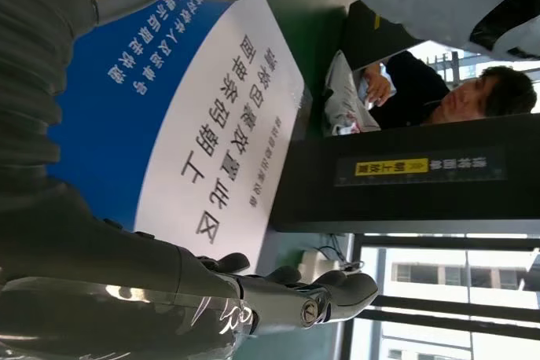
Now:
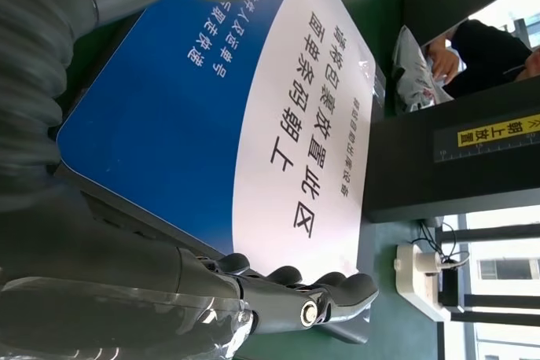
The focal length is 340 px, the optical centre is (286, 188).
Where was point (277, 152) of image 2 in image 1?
[189, 165]
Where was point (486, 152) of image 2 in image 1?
[375, 183]
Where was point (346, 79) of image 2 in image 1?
[270, 99]
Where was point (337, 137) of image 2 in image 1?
[253, 153]
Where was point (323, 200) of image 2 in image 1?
[230, 210]
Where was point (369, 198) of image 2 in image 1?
[277, 210]
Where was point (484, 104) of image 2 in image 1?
[381, 142]
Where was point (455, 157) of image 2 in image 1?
[351, 184]
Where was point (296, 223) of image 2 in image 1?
[199, 230]
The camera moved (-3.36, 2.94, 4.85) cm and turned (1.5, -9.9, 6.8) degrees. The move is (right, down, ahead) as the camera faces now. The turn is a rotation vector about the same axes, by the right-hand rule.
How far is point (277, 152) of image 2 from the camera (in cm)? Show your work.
In image 1: (189, 165)
Lens distortion: small
Without the rotation = (189, 165) rotated by (-1.5, 9.9, -6.8) degrees = (249, 182)
Parallax in y = 182 - 152 = 30 px
Pixels from centre = 182 - 188 = -6 px
Depth = (focal length * move down - pixels from centre * move ahead) / parallax = (340 * 2.94 - (-6) * 4.85) / 30 = (999.6 - (-29.1)) / 30 = 1028.7 / 30 = 34.3 cm
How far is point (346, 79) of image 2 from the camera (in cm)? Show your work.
In image 1: (270, 99)
Lens distortion: small
Without the rotation = (270, 99) rotated by (-1.5, 9.9, -6.8) degrees = (319, 107)
Parallax in y = 107 - 79 = 28 px
Pixels from centre = 107 - 188 = -81 px
Depth = (focal length * move down - pixels from centre * move ahead) / parallax = (340 * 2.94 - (-81) * 4.85) / 28 = (999.6 - (-392.85)) / 28 = 1392.45 / 28 = 49.7 cm
